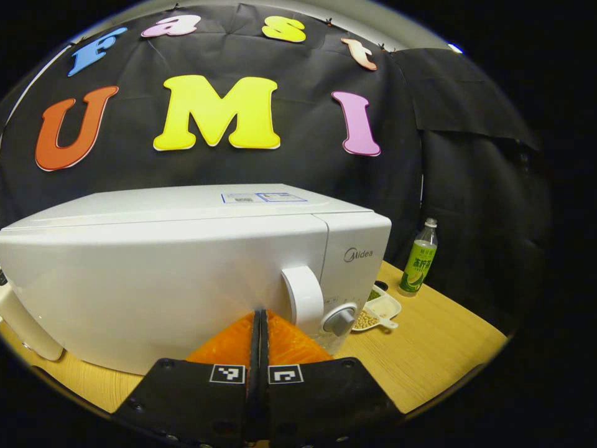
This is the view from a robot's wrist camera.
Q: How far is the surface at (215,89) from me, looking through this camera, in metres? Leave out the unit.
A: 0.413
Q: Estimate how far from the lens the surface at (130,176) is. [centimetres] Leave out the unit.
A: 35.0
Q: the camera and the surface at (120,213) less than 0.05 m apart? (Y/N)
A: N.
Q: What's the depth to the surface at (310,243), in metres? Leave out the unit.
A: 0.135
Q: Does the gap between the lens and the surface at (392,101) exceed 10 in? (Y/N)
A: Y.
